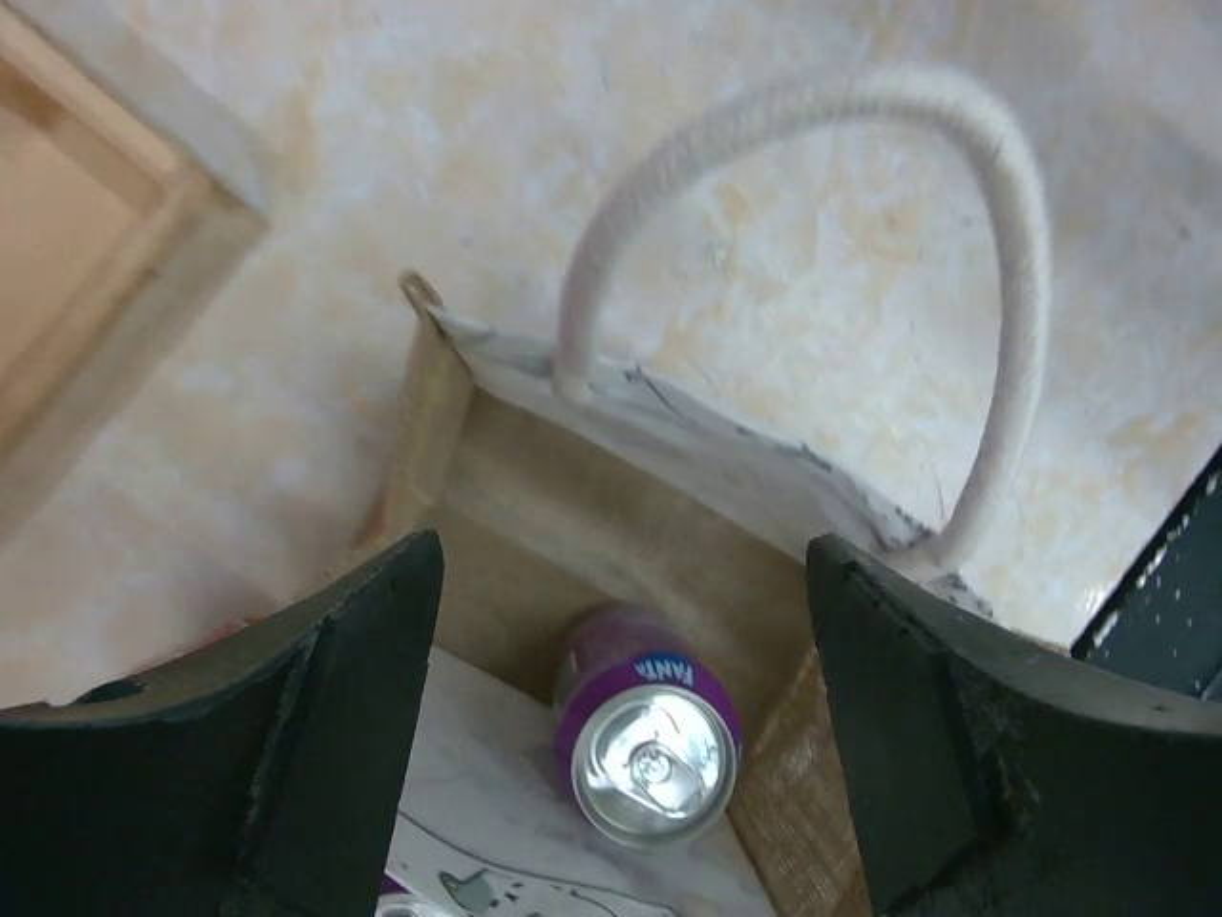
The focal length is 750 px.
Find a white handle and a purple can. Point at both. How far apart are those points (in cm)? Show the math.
White handle: at (944, 100), depth: about 12.7 cm
Purple can: at (652, 730), depth: about 24.2 cm
Difference in the image plane: about 15.6 cm
Depth difference = 24.2 - 12.7 = 11.5 cm
Distance = sqrt(difference in the image plane^2 + depth difference^2) = sqrt(15.6^2 + 11.5^2) = 19.4 cm
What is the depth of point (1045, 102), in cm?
37.3
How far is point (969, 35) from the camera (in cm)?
36.9
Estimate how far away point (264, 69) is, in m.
0.338
